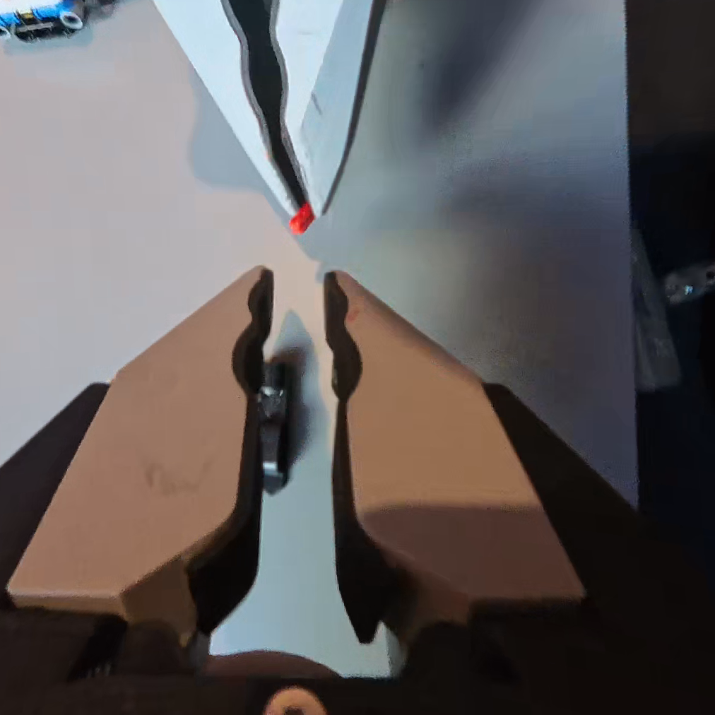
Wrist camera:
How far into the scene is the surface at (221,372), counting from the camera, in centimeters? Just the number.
9.6
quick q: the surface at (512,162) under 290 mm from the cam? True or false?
true
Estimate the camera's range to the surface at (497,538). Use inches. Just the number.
2.9
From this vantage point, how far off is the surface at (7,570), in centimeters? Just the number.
6.4
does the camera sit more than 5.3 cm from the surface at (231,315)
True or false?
true
